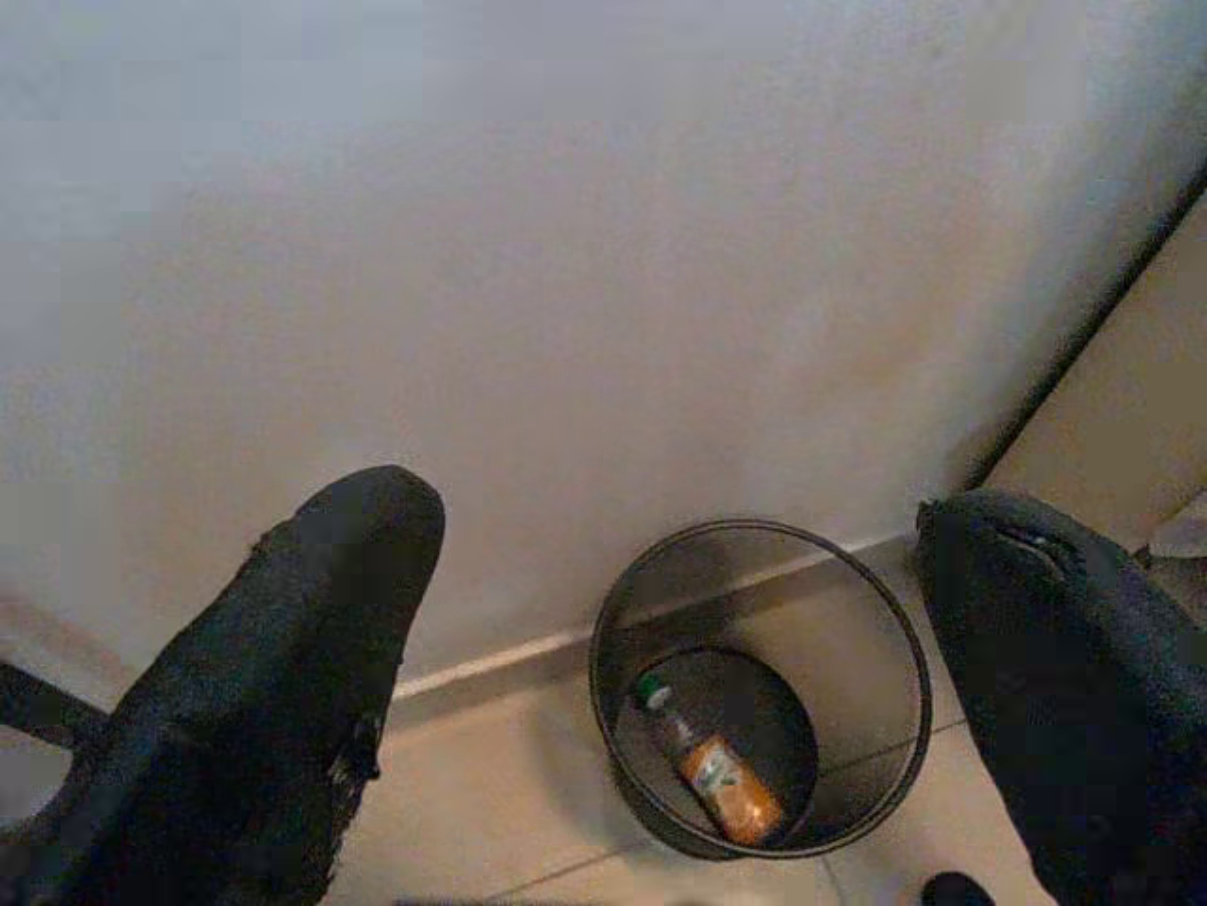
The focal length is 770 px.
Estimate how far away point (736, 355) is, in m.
0.468
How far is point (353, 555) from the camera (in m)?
0.075
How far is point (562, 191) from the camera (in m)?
0.328
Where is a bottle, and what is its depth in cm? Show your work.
Pixel: (723, 782)
Opposite edges: (637, 683), (768, 836)
Apparent span = sqrt((768 - 637)^2 + (836 - 683)^2) = 201 px
Real span ≈ 17.7 cm
Distance = focal length * real span / apparent span = 770 * 17.7 / 201 = 67.8 cm
